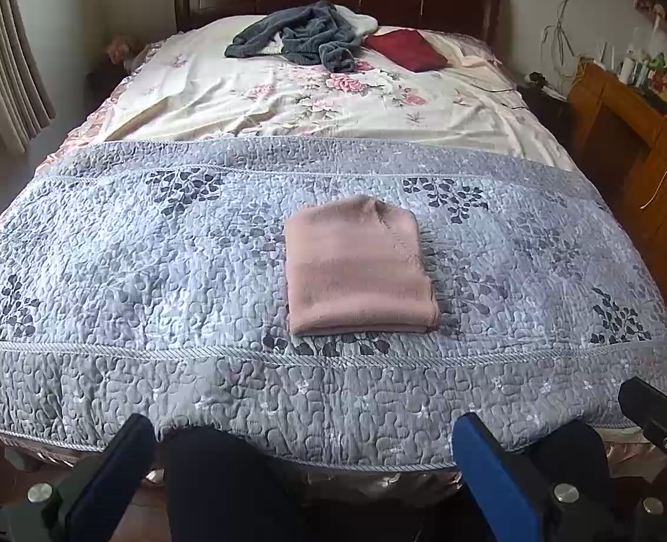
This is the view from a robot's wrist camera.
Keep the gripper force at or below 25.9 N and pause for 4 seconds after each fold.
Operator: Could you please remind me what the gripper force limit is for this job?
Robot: The gripper force limit is 25.9 N.
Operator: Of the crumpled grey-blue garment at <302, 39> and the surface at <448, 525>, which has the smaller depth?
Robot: The surface at <448, 525>.
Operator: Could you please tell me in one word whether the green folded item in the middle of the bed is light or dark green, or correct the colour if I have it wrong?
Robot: Pink
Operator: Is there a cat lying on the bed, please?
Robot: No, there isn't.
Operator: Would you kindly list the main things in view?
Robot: Bed, quilt, floral sheet, folded clothing, curtain, wooden furniture
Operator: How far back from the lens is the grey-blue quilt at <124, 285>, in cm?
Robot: 54.2 centimeters.
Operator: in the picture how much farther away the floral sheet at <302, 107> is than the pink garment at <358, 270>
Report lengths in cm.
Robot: 50.3 centimeters.
